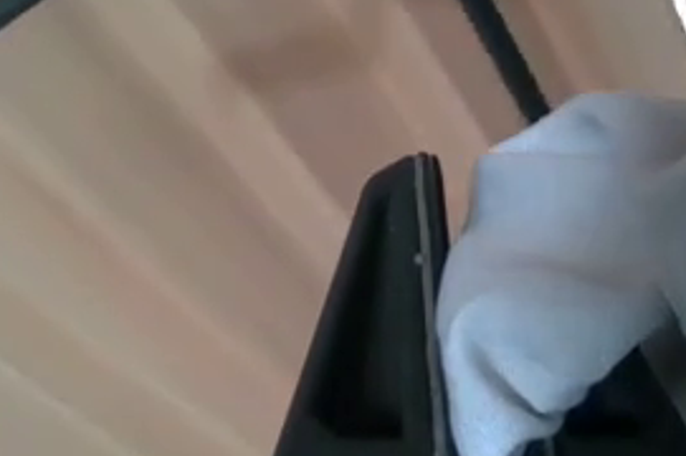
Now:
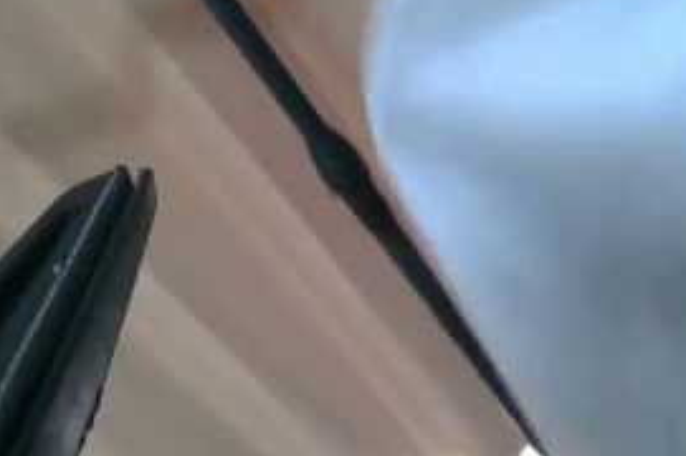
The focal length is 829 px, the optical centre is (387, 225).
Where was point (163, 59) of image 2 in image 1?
[396, 11]
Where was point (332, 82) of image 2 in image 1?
[569, 53]
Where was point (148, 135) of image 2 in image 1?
[370, 84]
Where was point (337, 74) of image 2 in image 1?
[576, 45]
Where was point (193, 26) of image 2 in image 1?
out of view
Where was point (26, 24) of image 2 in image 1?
out of view
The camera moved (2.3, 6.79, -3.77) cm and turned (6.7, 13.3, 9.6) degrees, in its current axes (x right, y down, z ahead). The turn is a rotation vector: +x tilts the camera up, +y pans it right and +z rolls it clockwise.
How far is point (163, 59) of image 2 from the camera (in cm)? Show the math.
Match in image 1: (396, 11)
Lens distortion: small
Without the rotation = (396, 11) rotated by (-6.7, -13.3, -9.6) degrees = (175, 125)
Parallax in y = 125 - 59 = 66 px
Pixels from centre = 125 - 225 = -100 px
Depth = (focal length * move down - pixels from centre * move ahead) / parallax = (829 * 6.79 - (-100) * (-3.77)) / 66 = (5628.91 - 377) / 66 = 5251.91 / 66 = 79.6 cm
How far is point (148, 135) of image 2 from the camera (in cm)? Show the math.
Match in image 1: (370, 84)
Lens distortion: small
Without the rotation = (370, 84) rotated by (-6.7, -13.3, -9.6) degrees = (159, 200)
Parallax in y = 200 - 135 = 65 px
Pixels from centre = 200 - 225 = -25 px
Depth = (focal length * move down - pixels from centre * move ahead) / parallax = (829 * 6.79 - (-25) * (-3.77)) / 65 = (5628.91 - 94.25) / 65 = 5534.66 / 65 = 85.1 cm
